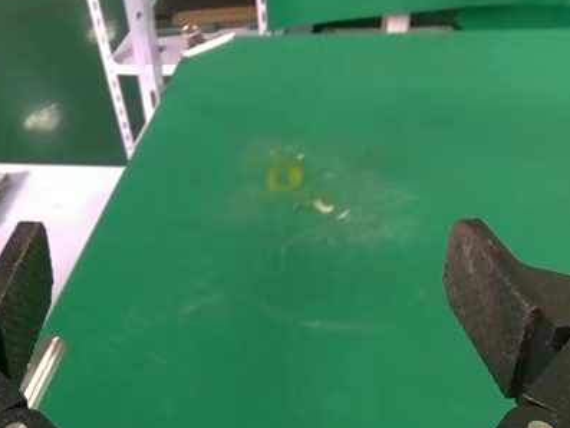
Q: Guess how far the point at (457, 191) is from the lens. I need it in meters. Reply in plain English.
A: In this image, the depth of the point at (457, 191) is roughly 0.610 m.
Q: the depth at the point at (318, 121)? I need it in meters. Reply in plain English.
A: The point at (318, 121) appears at a camera distance of 0.697 m.
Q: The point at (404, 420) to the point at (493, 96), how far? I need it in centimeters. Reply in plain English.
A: The direct distance between the point at (404, 420) and the point at (493, 96) works out to 42.0 cm.
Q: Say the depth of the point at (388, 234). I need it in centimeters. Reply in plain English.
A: Measured from the camera, the point at (388, 234) is 56.9 cm away.
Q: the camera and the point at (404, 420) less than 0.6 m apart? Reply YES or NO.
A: YES.
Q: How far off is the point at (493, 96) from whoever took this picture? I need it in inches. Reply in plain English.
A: Measured from the camera, the point at (493, 96) is 28.5 in away.
